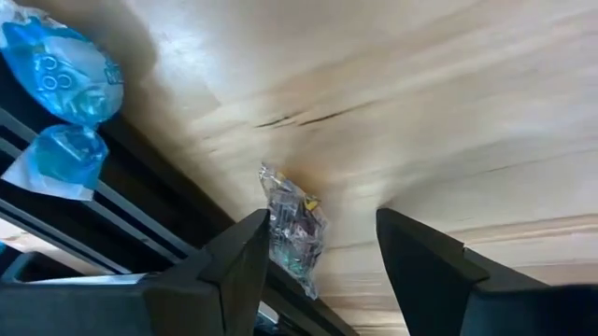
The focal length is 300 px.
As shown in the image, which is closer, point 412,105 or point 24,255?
point 412,105

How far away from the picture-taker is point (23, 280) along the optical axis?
19.5 cm

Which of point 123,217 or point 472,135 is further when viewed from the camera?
point 123,217

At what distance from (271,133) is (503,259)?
4.14 inches

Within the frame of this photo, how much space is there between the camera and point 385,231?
0.322ft

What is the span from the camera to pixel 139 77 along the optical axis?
81mm

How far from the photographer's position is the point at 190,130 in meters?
0.09

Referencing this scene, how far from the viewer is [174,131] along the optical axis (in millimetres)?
94

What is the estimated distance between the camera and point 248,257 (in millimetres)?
74

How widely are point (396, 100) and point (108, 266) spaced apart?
5.78 inches

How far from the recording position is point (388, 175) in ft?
0.31

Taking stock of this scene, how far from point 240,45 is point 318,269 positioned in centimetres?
11.6

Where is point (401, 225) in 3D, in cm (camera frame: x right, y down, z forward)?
(3.0, 1.6, 8.9)

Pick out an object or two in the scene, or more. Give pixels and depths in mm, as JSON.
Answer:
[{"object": "blue-wrapped sweet", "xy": [61, 84], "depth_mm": 69}]

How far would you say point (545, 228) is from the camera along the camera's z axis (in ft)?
0.33

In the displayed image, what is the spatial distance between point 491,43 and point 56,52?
0.09m

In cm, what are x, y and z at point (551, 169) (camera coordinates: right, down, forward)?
(6.9, 0.0, 8.3)

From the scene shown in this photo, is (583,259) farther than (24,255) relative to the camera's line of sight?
No
